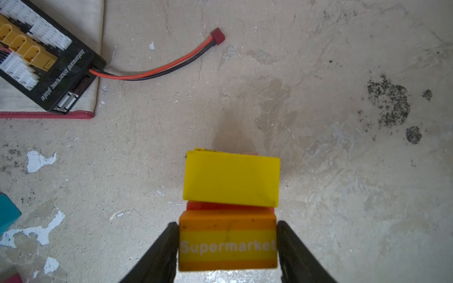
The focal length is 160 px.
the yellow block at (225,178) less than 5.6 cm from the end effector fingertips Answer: Yes.
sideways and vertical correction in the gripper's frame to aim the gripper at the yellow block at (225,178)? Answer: 0.1 cm to the right; 2.5 cm up.
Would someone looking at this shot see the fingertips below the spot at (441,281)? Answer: No.
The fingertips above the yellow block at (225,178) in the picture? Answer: No.
